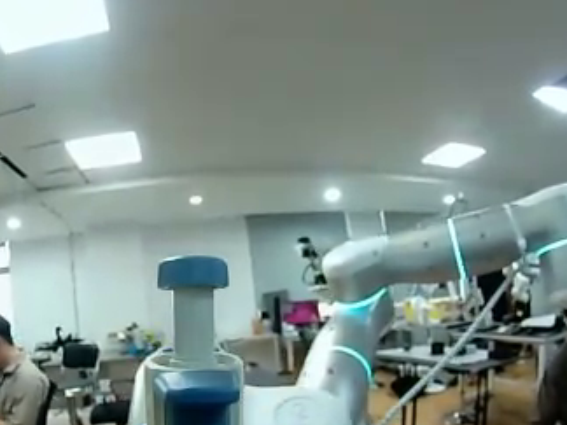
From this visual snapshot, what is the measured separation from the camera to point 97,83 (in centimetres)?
207.0

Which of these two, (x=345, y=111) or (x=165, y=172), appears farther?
(x=165, y=172)

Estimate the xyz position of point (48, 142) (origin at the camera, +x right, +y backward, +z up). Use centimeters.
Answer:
(-181.9, -255.3, 67.9)

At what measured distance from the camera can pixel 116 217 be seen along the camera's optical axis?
4.677 m

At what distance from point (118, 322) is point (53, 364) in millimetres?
1331

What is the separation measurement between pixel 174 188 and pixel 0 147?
202.2 cm

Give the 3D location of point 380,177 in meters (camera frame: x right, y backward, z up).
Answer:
(1.249, -4.678, 0.489)

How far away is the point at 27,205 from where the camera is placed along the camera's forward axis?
11.062 ft

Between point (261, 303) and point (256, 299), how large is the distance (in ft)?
0.305

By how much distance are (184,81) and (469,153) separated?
10.880 ft

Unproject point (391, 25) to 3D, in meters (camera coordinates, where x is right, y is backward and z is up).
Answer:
(0.701, -1.999, 1.161)

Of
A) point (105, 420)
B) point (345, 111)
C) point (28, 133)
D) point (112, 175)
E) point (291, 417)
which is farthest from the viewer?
point (112, 175)

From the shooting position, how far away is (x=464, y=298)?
4.923 meters

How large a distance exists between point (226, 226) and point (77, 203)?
7.459 feet

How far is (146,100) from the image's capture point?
2.448m

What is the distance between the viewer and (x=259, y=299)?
17.492 ft

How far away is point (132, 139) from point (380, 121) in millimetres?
2168

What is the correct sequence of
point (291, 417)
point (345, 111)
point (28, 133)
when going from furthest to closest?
point (345, 111)
point (28, 133)
point (291, 417)

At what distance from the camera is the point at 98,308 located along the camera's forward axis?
4.485 metres

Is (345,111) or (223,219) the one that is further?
(223,219)

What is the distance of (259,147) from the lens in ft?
11.973

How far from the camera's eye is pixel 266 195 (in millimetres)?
4873

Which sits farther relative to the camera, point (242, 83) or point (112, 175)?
point (112, 175)
